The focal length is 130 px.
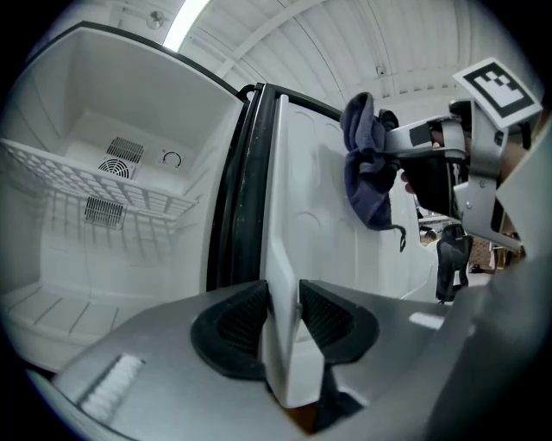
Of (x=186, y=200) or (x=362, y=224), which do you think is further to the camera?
(x=362, y=224)

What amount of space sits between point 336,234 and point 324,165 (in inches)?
3.88

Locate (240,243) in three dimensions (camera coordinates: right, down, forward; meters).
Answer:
(-0.033, 0.022, 0.110)

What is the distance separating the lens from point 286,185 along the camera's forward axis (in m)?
0.15

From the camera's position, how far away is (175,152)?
0.27 metres

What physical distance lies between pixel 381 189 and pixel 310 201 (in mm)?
85

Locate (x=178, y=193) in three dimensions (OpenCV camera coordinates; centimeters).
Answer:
(-24.5, -6.1, 27.3)

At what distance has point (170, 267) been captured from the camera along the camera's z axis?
9.22 inches

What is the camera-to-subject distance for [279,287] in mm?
96

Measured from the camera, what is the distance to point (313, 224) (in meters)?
0.15

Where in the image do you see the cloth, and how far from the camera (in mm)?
(366, 164), 119 mm

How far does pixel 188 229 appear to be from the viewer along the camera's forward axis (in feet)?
0.57

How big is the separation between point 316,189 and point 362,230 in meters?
0.09

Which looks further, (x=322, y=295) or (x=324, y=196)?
(x=324, y=196)

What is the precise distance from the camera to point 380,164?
0.11 m

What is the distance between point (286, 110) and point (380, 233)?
244 mm

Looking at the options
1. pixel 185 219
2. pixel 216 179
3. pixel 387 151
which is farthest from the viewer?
pixel 185 219

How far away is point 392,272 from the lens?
0.18 meters
